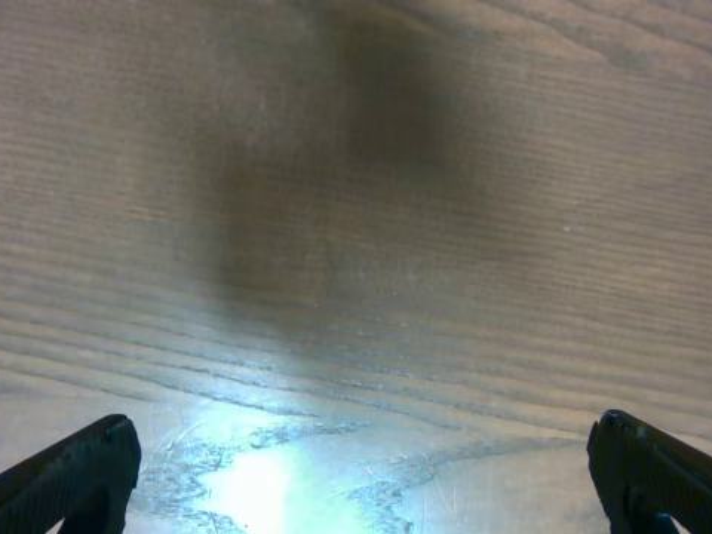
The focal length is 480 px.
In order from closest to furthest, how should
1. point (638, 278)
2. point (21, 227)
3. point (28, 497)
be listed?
point (28, 497), point (21, 227), point (638, 278)

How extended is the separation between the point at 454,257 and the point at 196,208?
117 millimetres

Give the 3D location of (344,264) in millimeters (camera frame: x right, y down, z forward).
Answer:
(-5, -1, 215)

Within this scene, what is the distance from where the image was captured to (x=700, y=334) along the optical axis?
0.23 meters

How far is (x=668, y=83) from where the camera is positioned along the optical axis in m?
0.23

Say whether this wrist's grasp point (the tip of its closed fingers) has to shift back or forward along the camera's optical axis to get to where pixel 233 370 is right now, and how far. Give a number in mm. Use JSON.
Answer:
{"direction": "forward", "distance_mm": 114}

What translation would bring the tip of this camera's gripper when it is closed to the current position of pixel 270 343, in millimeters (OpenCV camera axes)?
(-38, -1, 116)

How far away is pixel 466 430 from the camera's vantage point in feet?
0.72

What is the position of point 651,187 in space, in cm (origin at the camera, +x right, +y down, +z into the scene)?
(14.5, -3.9, 23.1)

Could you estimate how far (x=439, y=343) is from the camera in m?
0.22

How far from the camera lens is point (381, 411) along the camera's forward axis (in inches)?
8.46

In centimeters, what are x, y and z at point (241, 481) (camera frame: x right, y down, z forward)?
(-5.0, 9.2, 20.8)

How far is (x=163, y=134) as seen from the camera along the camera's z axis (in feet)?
0.69

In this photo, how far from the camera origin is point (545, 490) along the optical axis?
0.724ft

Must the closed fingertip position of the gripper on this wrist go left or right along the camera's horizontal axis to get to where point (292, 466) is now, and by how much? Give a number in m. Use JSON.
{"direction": "left", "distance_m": 0.028}

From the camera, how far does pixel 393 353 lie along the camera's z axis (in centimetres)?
21.6

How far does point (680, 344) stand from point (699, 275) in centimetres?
3.6

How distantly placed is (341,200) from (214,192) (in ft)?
0.18

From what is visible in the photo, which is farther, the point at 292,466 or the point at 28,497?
the point at 292,466

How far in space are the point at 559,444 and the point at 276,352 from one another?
13.8cm

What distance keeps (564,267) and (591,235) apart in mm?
21

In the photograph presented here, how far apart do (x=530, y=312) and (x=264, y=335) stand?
122 millimetres

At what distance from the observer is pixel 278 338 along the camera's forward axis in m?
0.21

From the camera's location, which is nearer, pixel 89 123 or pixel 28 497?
pixel 28 497

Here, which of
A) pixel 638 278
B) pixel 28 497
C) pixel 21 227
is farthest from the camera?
pixel 638 278

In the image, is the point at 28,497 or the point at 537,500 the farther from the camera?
the point at 537,500

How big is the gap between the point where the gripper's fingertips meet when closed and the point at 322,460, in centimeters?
12.8
